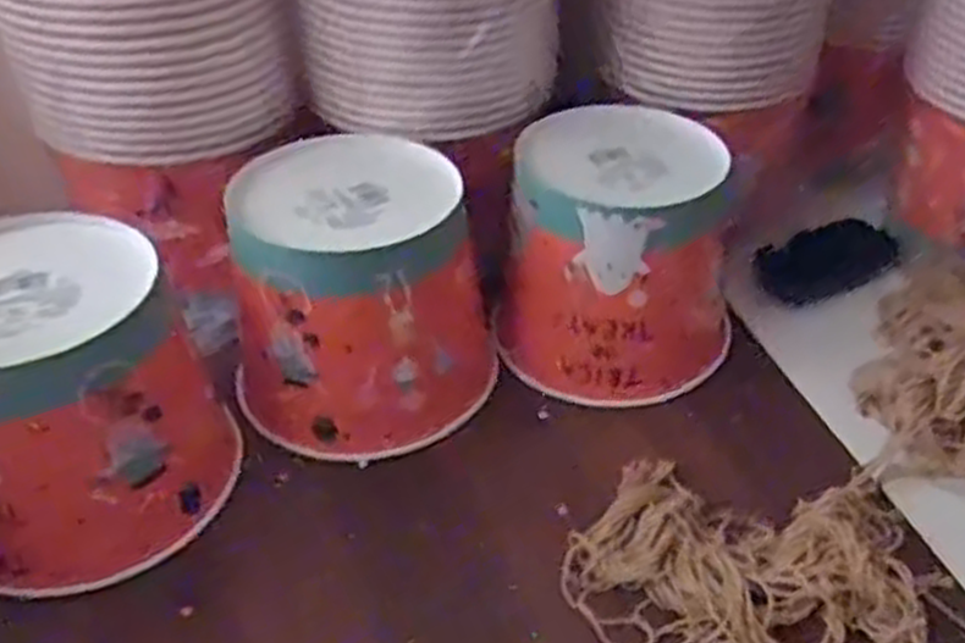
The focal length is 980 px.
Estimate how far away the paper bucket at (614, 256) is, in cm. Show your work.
Edge pixels: (614, 104), (614, 408)
True size ≈ 19.7 cm
Size in pixels = 408 - 104 = 304 px
Distance = focal length * true size / size in pixels = 980 * 19.7 / 304 = 63.5 cm
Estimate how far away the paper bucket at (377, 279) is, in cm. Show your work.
Edge pixels: (361, 133), (361, 464)
True size ≈ 19.9 cm
Size in pixels = 464 - 133 = 331 px
Distance = focal length * true size / size in pixels = 980 * 19.9 / 331 = 58.9 cm
